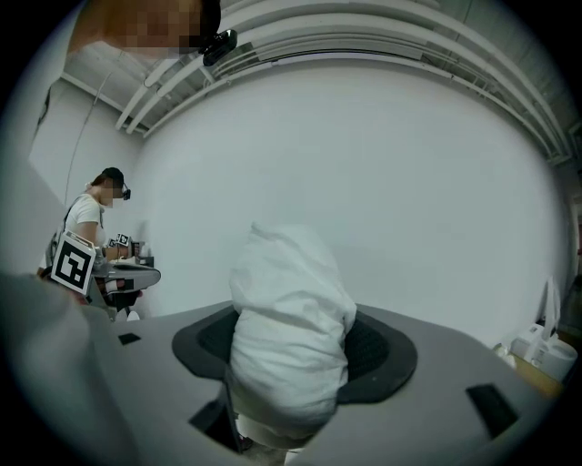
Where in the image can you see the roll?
(292, 327)

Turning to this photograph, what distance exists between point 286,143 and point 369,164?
0.384m

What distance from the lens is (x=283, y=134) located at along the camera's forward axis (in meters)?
0.602

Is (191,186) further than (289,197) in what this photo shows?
Yes

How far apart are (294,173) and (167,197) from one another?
95.9 cm

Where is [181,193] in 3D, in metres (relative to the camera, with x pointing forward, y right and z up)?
(0.747, -0.733, 0.261)

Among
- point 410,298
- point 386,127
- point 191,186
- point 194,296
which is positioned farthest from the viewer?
point 191,186

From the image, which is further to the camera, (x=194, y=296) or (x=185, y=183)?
(x=185, y=183)

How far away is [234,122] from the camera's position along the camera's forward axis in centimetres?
71.9

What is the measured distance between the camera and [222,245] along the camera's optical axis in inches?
23.68

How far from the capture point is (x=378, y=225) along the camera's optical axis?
0.444 metres

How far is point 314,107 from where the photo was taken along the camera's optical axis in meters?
0.586

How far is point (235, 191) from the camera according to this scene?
0.620 m

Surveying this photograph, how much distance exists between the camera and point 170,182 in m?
0.817

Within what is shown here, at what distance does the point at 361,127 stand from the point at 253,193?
1.936ft

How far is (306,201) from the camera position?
0.525 m

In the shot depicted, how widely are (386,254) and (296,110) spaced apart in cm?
82.8

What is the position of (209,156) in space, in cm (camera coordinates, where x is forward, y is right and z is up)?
(72.1, -51.8, 48.1)
